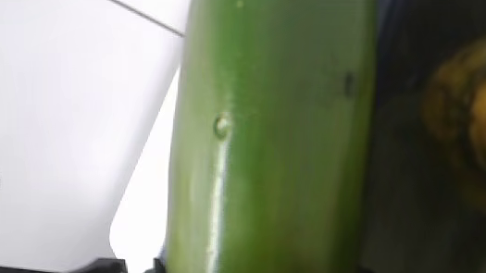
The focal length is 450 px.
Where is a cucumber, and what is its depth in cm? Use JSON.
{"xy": [261, 179], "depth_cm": 8.6}
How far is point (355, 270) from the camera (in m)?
0.102
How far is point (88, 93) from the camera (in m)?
0.616
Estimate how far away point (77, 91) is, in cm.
60.7
